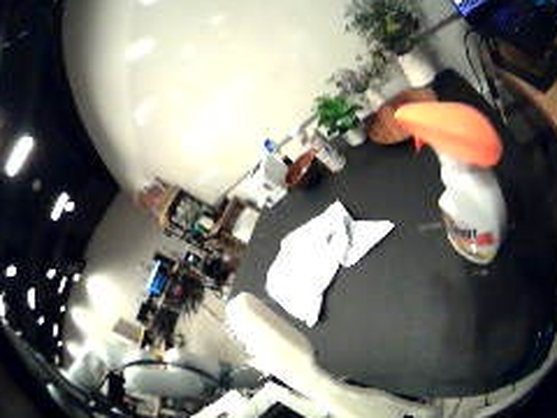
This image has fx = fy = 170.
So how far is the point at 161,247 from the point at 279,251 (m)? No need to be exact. Around 5.94 meters.
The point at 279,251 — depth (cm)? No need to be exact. 70 centimeters, roughly.
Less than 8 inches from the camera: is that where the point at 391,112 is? no
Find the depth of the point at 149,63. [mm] It's 758 millimeters away.
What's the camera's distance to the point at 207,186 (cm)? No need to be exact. It's 200 centimeters away.
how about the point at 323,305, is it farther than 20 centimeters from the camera yes
